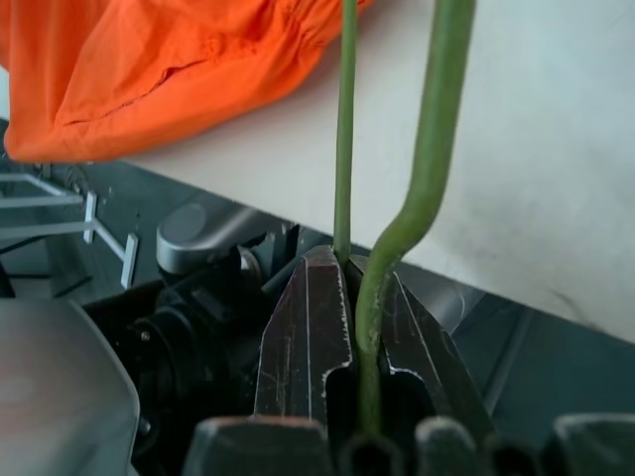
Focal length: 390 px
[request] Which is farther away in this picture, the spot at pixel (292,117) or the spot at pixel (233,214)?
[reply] the spot at pixel (233,214)
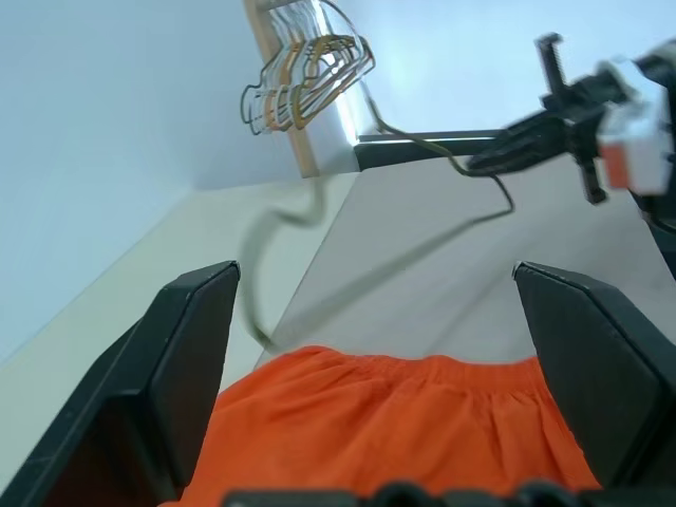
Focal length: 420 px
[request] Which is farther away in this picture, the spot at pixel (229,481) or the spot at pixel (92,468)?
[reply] the spot at pixel (229,481)
